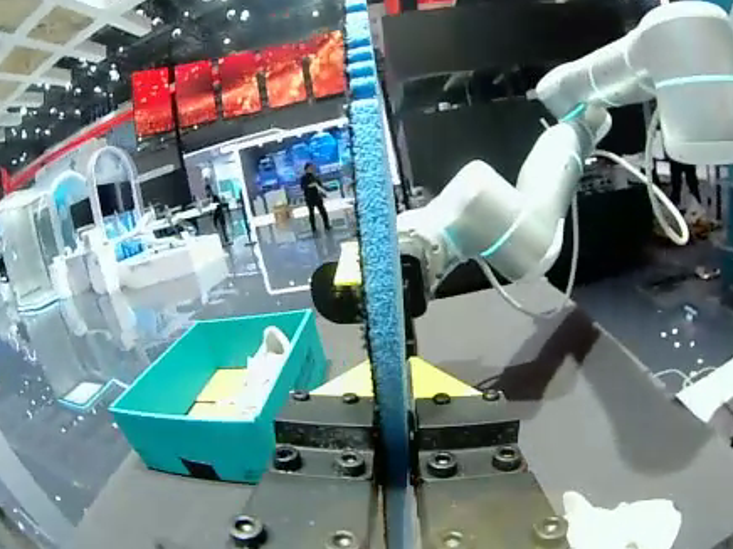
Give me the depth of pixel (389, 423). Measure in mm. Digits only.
82
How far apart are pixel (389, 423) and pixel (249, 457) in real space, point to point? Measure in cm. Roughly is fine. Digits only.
46
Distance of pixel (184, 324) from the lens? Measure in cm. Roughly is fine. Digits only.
324
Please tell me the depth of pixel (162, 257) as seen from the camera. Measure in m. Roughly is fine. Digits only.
4.66
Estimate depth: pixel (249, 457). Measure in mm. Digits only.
443
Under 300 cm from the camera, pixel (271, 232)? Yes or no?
no
